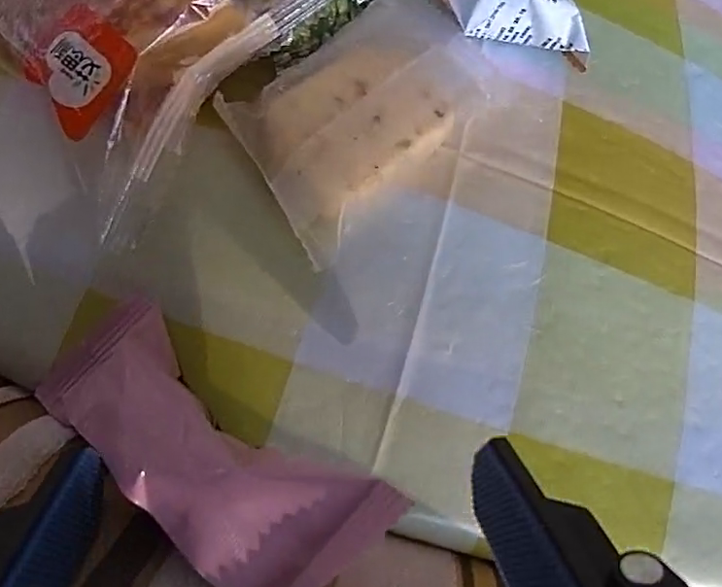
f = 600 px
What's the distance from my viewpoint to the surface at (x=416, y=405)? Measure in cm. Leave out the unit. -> 14.6
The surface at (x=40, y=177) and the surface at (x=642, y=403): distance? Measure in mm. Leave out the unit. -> 183
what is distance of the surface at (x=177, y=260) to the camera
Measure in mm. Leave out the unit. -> 149
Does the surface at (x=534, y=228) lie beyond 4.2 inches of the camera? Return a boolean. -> true
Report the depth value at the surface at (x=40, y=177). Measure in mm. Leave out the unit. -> 151
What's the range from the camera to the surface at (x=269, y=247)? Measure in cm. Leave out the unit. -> 15.4
